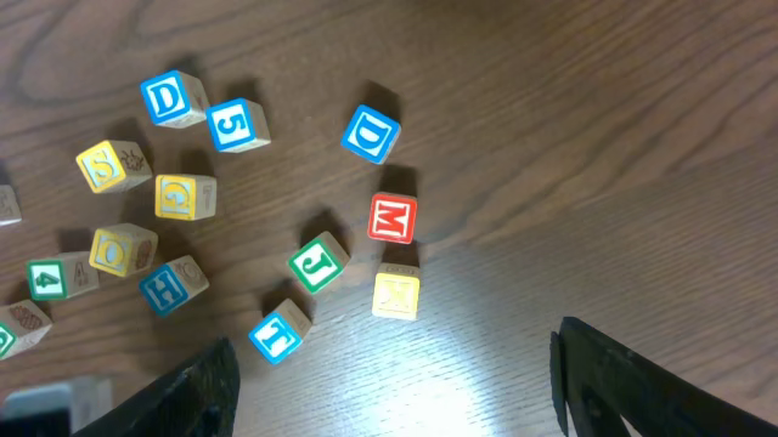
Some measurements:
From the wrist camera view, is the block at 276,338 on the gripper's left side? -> Yes
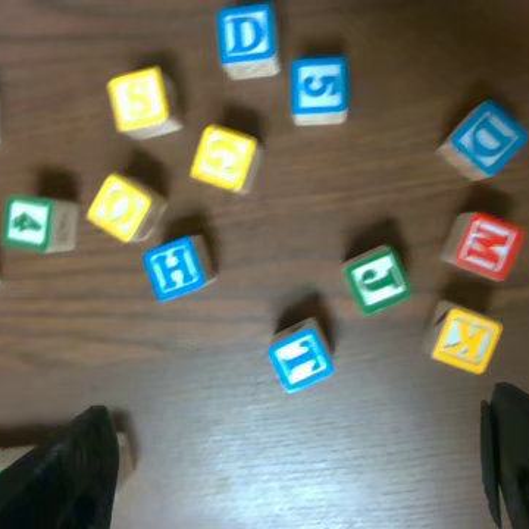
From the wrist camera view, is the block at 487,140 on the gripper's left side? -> No
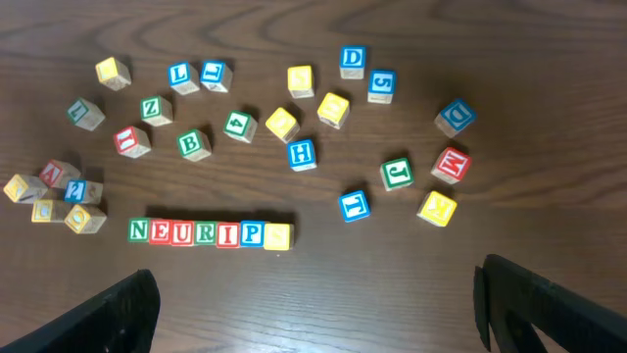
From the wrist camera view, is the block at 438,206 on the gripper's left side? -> No
